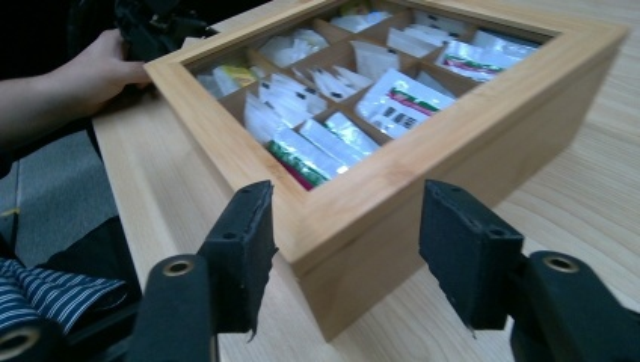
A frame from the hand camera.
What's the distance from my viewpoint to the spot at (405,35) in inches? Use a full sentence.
The image puts the spot at (405,35) at a depth of 9.7 inches.
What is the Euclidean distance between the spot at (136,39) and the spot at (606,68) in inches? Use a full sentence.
As the crow flies, the spot at (136,39) to the spot at (606,68) is 16.0 inches.
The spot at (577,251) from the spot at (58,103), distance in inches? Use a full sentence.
The estimated distance from the spot at (58,103) to the spot at (577,251) is 19.2 inches.
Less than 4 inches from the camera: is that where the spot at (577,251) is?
no
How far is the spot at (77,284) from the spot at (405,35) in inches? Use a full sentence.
Taking depth into account, the spot at (77,284) and the spot at (405,35) are 13.7 inches apart.
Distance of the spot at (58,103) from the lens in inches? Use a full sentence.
From the lens, the spot at (58,103) is about 14.2 inches away.
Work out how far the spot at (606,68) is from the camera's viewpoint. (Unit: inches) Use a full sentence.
Seen from the camera, the spot at (606,68) lies at a depth of 7.7 inches.
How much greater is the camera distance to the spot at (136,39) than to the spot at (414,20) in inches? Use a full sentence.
The range offset of the spot at (136,39) beyond the spot at (414,20) is 2.6 inches.
